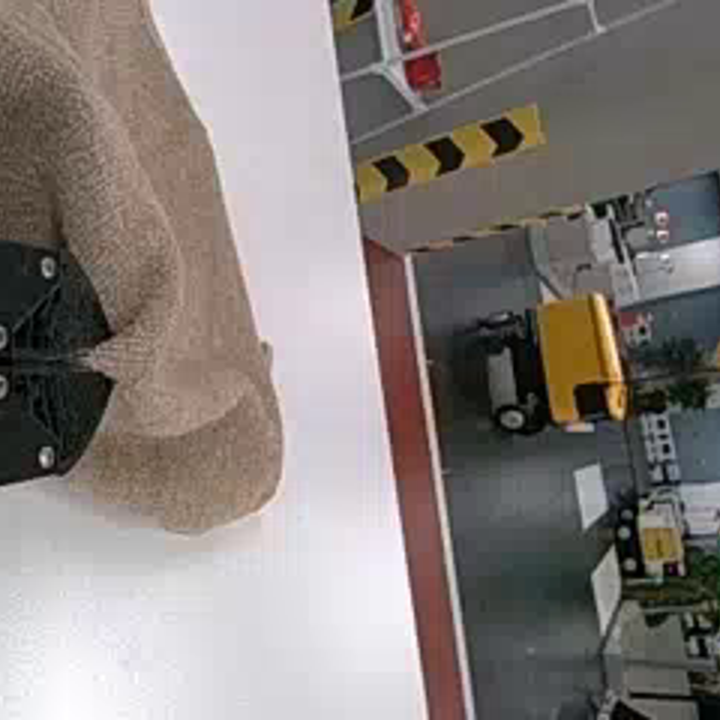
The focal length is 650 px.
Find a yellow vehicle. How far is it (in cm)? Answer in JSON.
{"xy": [553, 349], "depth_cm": 382.3}
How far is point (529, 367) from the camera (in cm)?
397.4
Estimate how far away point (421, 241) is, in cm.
282.2
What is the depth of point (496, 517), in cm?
369.2
